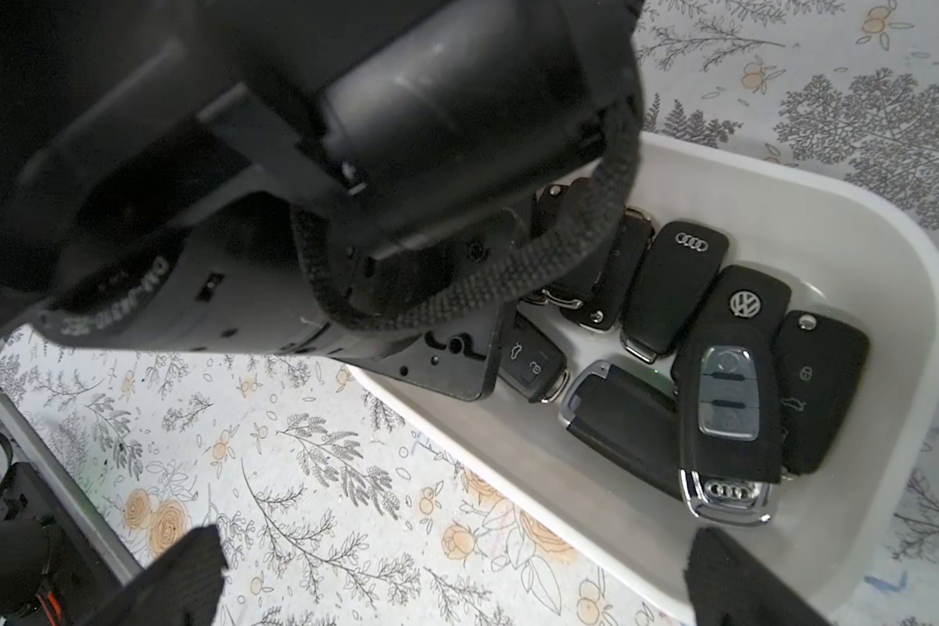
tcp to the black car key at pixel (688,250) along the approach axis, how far 163 mm
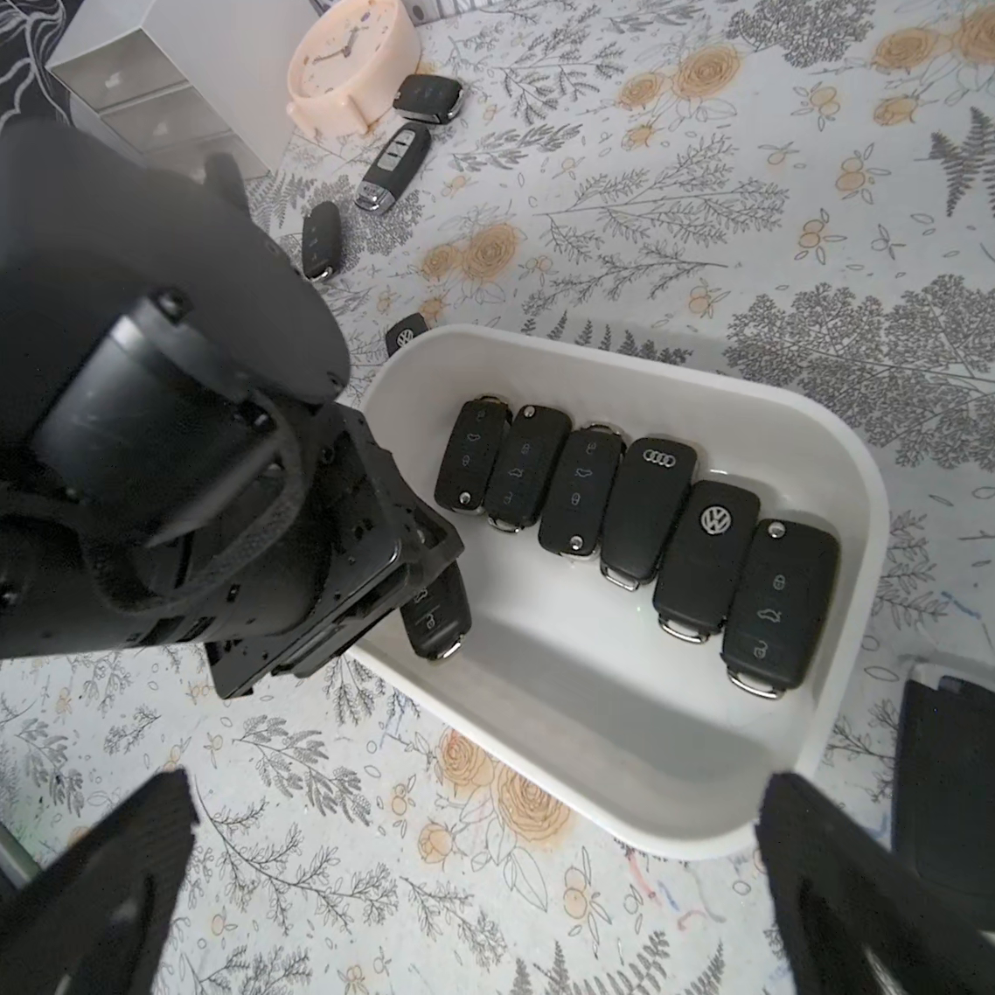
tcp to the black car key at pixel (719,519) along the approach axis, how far 166 mm
